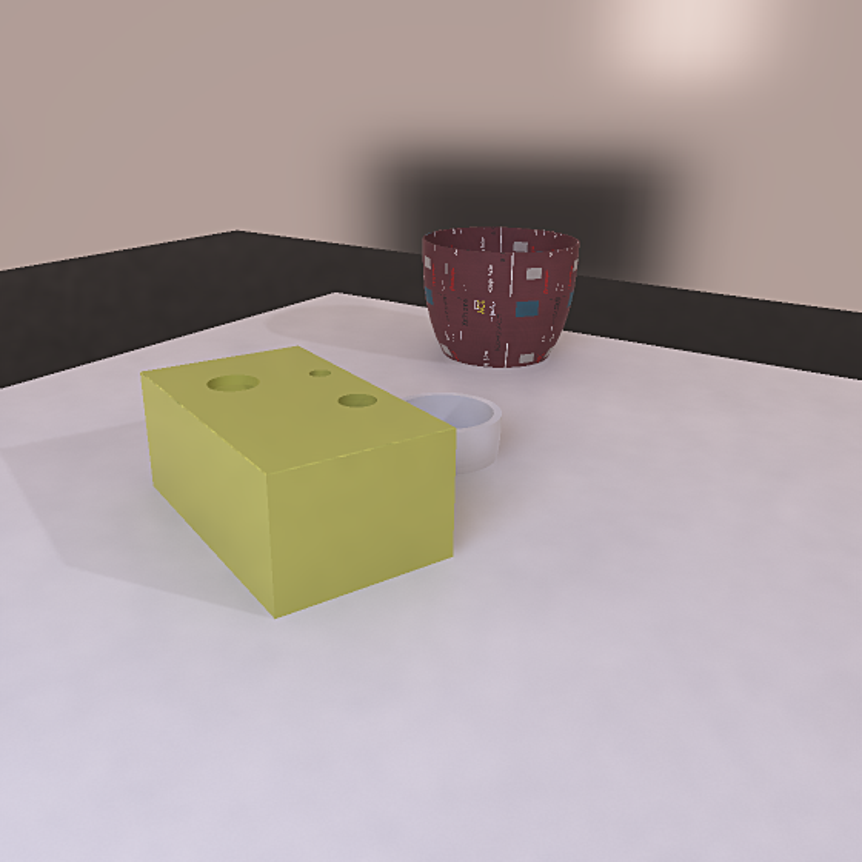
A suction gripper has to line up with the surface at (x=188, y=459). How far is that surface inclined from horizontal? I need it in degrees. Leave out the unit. 90
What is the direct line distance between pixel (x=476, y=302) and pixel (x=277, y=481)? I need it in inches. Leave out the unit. 13.1
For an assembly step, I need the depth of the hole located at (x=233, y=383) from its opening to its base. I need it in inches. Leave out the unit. 0.2
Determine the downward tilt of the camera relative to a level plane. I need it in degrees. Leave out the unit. 22
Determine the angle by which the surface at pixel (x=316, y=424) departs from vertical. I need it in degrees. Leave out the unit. 90
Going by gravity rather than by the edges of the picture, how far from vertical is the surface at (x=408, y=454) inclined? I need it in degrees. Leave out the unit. 0
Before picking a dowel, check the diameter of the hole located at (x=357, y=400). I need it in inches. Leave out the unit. 0.7
